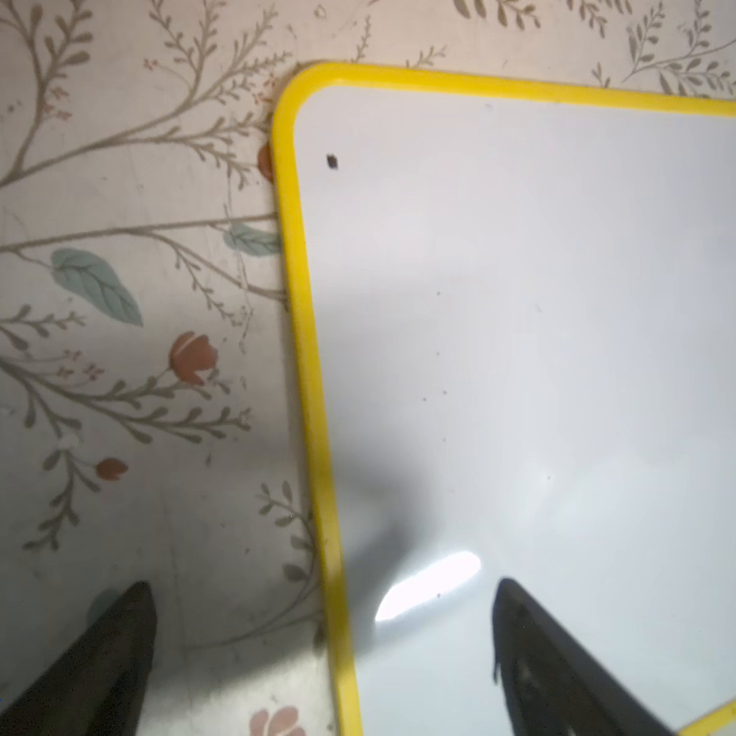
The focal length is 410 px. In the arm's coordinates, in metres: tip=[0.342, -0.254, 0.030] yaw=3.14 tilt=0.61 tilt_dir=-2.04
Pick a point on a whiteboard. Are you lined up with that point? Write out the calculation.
Whiteboard: at (597, 282)
Where the gripper would land if lowered straight down: (304, 576)
Gap right in the image ≈ 0.103 m
Gap up in the image ≈ 0.080 m
Image right, in the arm's axes = (cos(yaw), sin(yaw)) = (cos(3.14), sin(3.14)) = (-1.000, 0.002)
Image up, in the arm's axes = (-sin(yaw), cos(yaw)) = (-0.002, -1.000)
Move = gap right × image right + gap up × image up = 0.103 × (-1.000, 0.002) + 0.080 × (-0.002, -1.000) = (-0.103, -0.080) m
Goal = tip + move = (0.342, -0.254) + (-0.103, -0.080) = (0.239, -0.334) m
Length of the move = √((-0.103)² + (-0.080)²) = 0.130 m
Lined up (within 0.02 m)? 0.130 ≥ 0.02, so no
